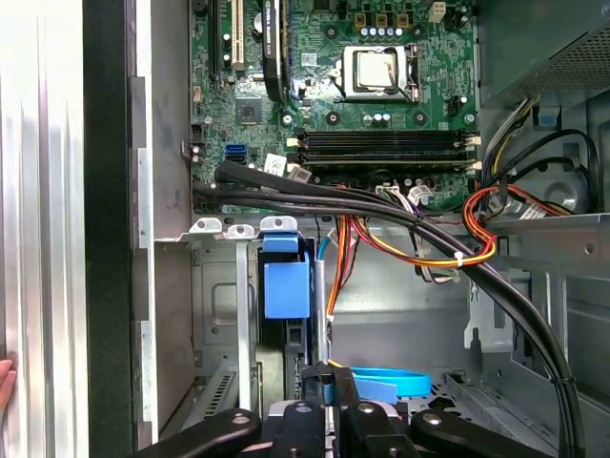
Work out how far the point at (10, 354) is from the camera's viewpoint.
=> about 32.5 cm
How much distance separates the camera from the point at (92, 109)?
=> about 15.8 cm
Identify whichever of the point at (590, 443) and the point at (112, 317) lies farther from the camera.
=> the point at (590, 443)
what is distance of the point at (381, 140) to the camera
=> about 31.1 cm
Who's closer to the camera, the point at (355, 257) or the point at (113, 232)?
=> the point at (113, 232)
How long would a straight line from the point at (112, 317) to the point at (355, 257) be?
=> about 21.7 cm
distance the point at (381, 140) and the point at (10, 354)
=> about 36.9 cm
